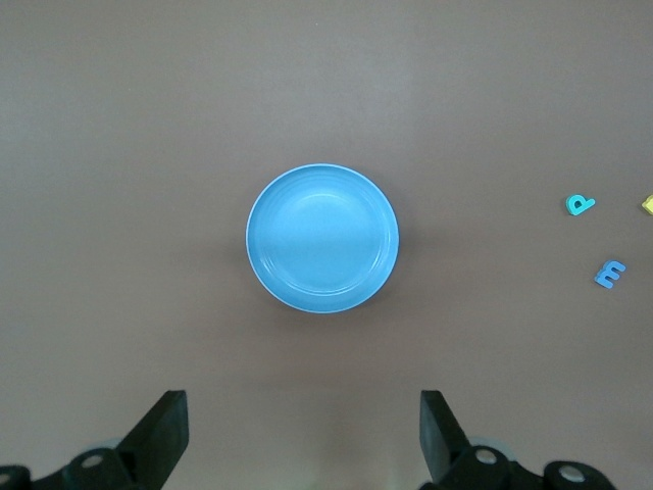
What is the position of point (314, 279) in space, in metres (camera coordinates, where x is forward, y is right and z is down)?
(0.536, -0.020, 0.040)

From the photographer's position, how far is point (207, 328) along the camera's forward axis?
565mm

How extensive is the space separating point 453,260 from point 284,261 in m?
0.229

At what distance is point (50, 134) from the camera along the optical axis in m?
0.509

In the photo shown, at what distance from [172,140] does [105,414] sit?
16.89 inches

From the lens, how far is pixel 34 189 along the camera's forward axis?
52.5 centimetres

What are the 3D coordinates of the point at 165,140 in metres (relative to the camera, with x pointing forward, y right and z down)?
(0.507, -0.211, -0.141)

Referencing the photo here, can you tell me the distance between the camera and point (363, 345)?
1.854 ft

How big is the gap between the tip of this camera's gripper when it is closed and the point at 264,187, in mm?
389

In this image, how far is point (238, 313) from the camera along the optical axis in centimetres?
55.9

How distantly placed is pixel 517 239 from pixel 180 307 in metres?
0.474

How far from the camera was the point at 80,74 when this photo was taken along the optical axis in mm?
492

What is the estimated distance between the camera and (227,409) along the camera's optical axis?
0.594 metres

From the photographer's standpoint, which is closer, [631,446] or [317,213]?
[317,213]

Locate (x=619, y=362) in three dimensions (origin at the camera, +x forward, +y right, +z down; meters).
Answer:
(0.563, 0.417, 0.163)

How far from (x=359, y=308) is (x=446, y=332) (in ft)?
0.419

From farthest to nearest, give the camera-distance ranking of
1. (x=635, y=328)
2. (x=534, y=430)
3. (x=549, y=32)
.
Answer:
(x=534, y=430) → (x=635, y=328) → (x=549, y=32)

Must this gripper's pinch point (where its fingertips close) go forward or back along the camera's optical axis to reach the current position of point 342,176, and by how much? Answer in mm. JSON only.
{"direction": "forward", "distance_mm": 334}

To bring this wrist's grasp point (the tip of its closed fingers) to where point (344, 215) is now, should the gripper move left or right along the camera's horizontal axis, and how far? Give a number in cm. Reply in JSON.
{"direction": "right", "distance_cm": 2.9}

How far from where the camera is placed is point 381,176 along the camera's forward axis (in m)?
0.512

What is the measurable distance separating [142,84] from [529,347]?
0.629 metres

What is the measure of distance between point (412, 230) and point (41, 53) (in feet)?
1.700

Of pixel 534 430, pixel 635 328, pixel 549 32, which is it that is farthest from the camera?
pixel 534 430

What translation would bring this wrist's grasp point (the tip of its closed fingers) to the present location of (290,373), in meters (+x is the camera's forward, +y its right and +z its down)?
(0.414, -0.047, 0.119)

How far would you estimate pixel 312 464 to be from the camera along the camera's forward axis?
2.012 ft

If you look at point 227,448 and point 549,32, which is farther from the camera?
point 227,448

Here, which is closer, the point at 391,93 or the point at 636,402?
the point at 391,93
